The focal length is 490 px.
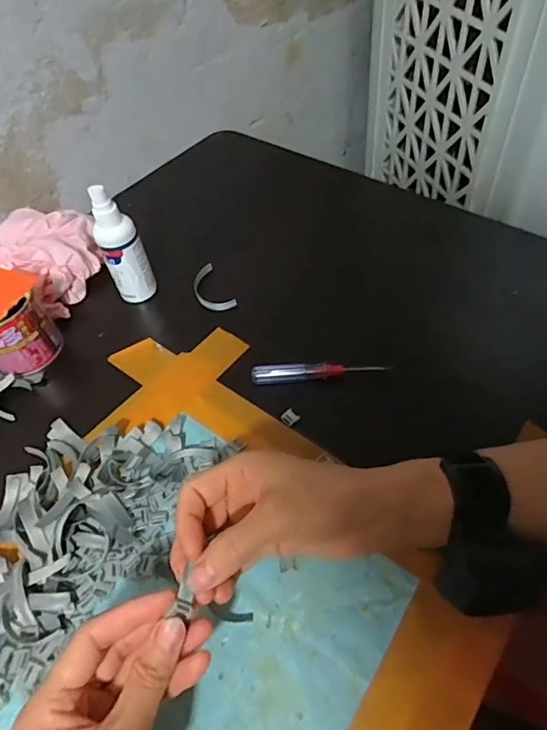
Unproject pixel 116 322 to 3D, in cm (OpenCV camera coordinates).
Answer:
(-17.5, -5.0, 54.8)

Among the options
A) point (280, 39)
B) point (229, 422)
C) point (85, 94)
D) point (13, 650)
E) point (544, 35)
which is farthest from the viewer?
point (280, 39)

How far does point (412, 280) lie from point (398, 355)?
114mm

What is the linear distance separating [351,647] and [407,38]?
0.798 m

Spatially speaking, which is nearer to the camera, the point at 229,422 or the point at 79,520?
the point at 79,520

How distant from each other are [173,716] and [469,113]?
728 millimetres

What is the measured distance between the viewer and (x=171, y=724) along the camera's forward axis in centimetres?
30.4

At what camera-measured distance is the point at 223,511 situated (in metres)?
0.326

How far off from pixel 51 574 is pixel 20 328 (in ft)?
0.676

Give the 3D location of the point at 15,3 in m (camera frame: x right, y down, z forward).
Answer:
(-0.250, -0.351, 0.454)

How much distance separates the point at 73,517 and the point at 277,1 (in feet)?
2.515

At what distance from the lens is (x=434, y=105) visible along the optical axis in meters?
0.706

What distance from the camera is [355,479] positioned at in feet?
1.007

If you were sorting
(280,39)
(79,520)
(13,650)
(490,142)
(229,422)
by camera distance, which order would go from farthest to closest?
(280,39), (490,142), (229,422), (79,520), (13,650)

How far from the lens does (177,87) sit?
0.636 metres

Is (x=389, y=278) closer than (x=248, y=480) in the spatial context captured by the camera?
No

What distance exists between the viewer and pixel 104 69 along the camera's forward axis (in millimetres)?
548

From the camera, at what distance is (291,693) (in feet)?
1.026

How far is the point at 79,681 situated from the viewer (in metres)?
0.257

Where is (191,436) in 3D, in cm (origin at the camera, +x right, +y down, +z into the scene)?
(-6.8, 5.9, 42.1)

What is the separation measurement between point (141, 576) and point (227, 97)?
2.192 feet

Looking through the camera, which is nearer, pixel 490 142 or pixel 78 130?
pixel 78 130

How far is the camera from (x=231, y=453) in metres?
0.405
